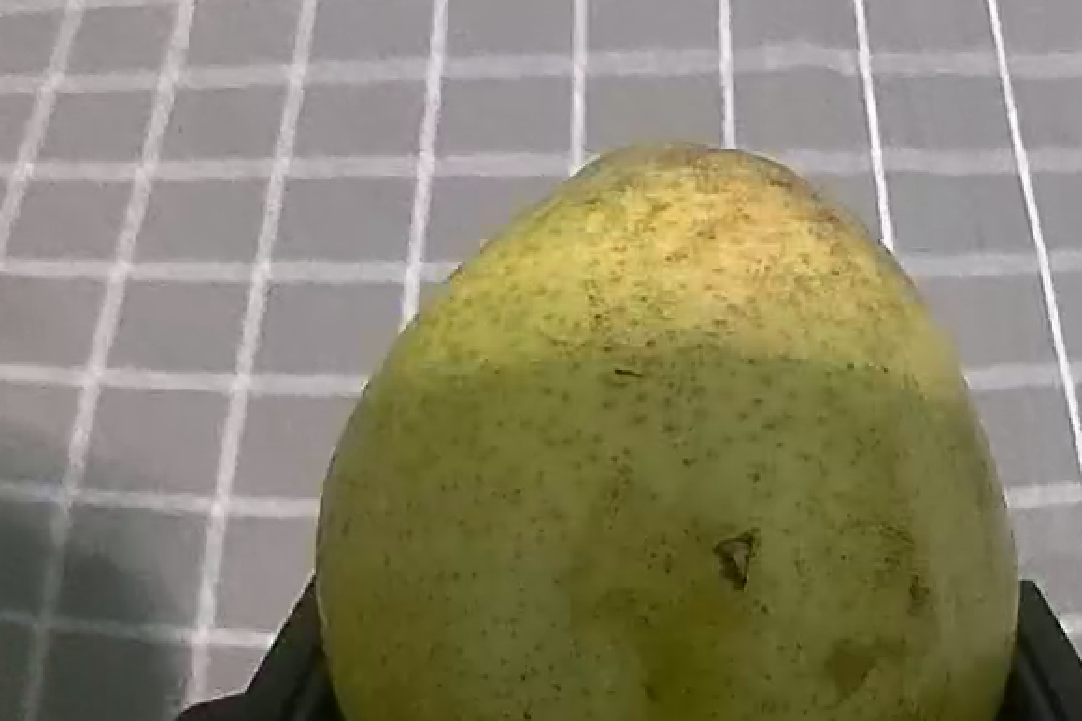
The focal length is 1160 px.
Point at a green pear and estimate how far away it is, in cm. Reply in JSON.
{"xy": [662, 540], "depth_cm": 7.6}
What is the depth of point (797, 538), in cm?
7.6
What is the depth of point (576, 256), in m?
0.090
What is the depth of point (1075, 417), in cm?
26.5
